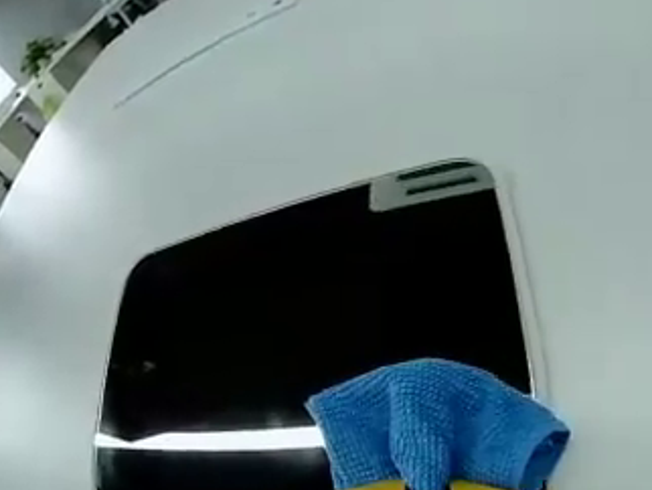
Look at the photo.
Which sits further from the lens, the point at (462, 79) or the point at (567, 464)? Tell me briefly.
The point at (462, 79), I'd say.
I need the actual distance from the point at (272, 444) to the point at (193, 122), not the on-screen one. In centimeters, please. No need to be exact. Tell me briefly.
Approximately 29cm.
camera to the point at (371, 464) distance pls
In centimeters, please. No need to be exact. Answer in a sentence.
It's about 11cm away.
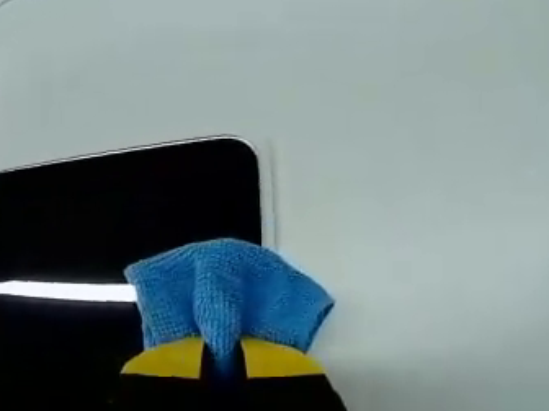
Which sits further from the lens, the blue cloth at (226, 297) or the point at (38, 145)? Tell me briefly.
The point at (38, 145), I'd say.
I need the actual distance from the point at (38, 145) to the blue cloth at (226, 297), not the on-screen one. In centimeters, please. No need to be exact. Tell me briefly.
Approximately 17cm.
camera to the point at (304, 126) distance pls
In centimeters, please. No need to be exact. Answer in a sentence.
It's about 18cm away.
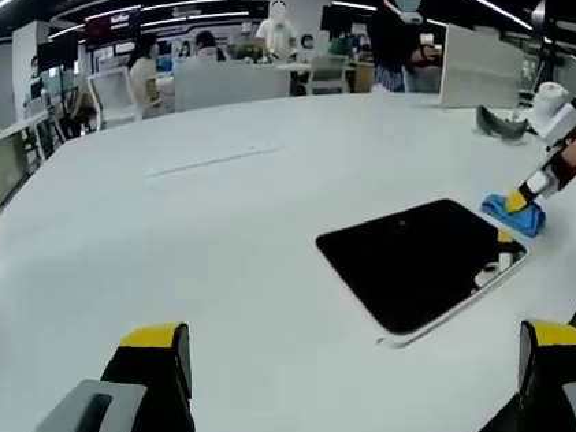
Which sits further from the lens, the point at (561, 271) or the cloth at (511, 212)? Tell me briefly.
The cloth at (511, 212), I'd say.
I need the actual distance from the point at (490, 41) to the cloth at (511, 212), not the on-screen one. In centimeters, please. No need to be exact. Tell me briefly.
Approximately 112cm.
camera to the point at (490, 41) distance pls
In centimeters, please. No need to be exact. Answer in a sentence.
It's about 90cm away.
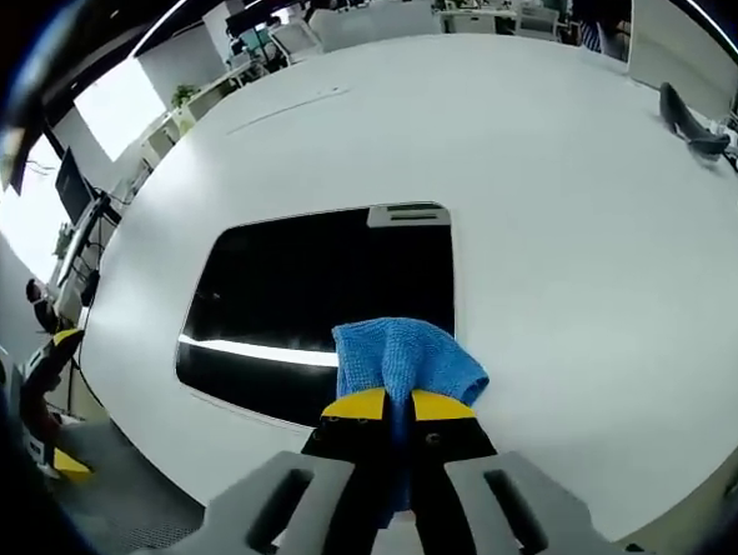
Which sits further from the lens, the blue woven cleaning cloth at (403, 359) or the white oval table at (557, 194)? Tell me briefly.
The white oval table, I'd say.
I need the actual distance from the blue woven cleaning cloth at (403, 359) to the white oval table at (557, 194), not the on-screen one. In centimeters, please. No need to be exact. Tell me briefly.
Approximately 19cm.
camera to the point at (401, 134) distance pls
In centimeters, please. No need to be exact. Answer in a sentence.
It's about 26cm away.
